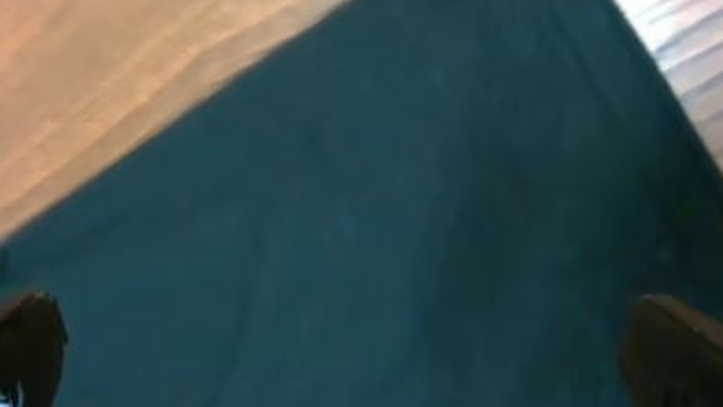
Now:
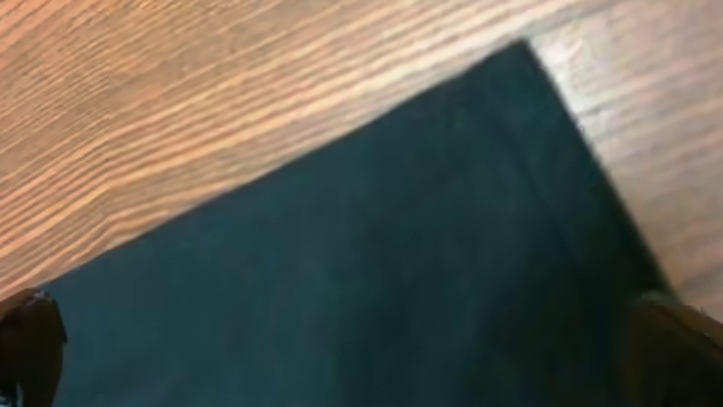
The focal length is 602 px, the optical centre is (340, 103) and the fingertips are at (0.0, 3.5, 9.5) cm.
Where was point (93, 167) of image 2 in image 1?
[185, 38]
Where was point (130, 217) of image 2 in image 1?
[219, 71]
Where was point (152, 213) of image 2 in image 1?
[237, 64]
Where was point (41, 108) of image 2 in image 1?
out of view
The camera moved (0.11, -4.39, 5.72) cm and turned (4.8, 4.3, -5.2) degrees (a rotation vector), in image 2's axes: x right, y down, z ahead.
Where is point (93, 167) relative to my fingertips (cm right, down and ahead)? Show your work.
Same point in image 1: (185, 38)
Lens distortion: small
Corrected for the turn = (185, 38) rotated by (-4.8, -4.3, 5.2) degrees = (141, 72)
Disparity in y = 72 - 167 = -95 px
Pixels from centre = 72 - 103 = -31 px
Depth = (focal length * move down - pixels from centre * move ahead) / disparity = (602 * (-4.39) - (-31) * 5.72) / (-95) = (-2642.78 - (-177.32)) / (-95) = -2465.46 / (-95) = 26.0 cm
Right of the camera = (x - centre x) * depth / focal length = (93 - 340) * 26.0 / 602 = -10.7 cm
Down from the camera = (y - centre y) * depth / focal length = (167 - 103) * 26.0 / 602 = 2.8 cm
From the fingertips = (right, down, depth) - fingertips = (-10.7, 2.8, 26.0) - (0.0, 3.5, 9.5) = (-10.7, -0.7, 16.5) cm
Between the fingers? no
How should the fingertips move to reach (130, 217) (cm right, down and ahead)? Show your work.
Same point in image 1: (219, 71)
Lens distortion: small
Corrected for the turn = (219, 71) rotated by (-4.8, -4.3, 5.2) degrees = (173, 108)
Disparity in y = 108 - 217 = -109 px
Pixels from centre = 108 - 103 = 5 px
Depth = (focal length * move down - pixels from centre * move ahead) / disparity = (602 * (-4.39) - 5 * 5.72) / (-109) = (-2642.78 - 28.6) / (-109) = -2671.38 / (-109) = 24.5 cm
Right of the camera = (x - centre x) * depth / focal length = (130 - 340) * 24.5 / 602 = -8.5 cm
Down from the camera = (y - centre y) * depth / focal length = (217 - 103) * 24.5 / 602 = 4.6 cm
From the fingertips = (right, down, depth) - fingertips = (-8.5, 4.6, 24.5) - (0.0, 3.5, 9.5) = (-8.5, 1.1, 15.0) cm
Between the fingers? no
